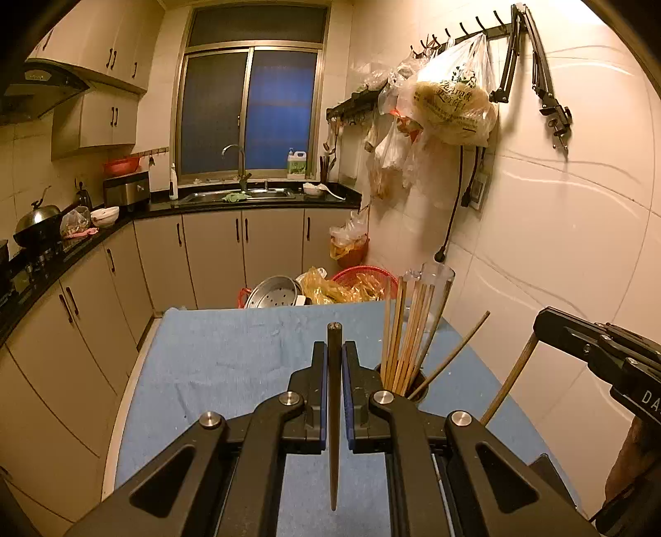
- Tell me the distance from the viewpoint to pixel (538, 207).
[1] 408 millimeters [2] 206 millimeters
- 1
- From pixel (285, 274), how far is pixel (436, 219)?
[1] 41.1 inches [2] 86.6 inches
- 1
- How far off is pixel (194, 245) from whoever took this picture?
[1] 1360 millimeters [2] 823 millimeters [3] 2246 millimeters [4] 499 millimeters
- 1
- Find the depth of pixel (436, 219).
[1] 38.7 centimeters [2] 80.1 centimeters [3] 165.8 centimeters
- 2
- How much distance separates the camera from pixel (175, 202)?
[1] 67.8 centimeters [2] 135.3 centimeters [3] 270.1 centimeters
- 2
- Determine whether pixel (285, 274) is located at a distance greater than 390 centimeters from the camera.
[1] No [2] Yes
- 1
